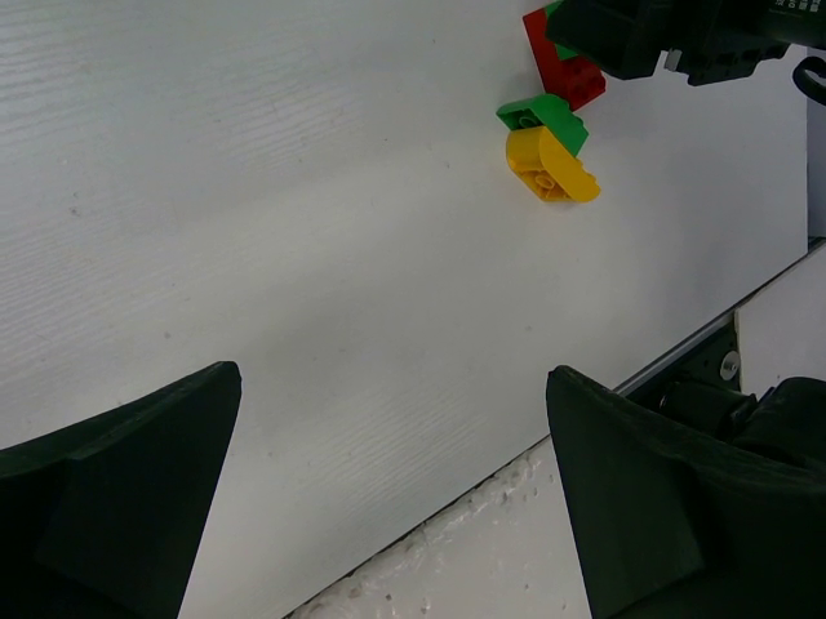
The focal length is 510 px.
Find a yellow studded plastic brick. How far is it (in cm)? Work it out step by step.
Position in the image: (555, 174)
Edge pixels: (512, 131), (582, 202)
Apparent size = √((582 - 512)² + (202 - 131)²) = 100 px
Real size ≈ 6.2 cm
Depth = focal length × real size / apparent size = 510 × 6.2 / 100 = 31.6 cm
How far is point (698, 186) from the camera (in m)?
0.420
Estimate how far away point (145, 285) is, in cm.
23.9
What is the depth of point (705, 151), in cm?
41.4
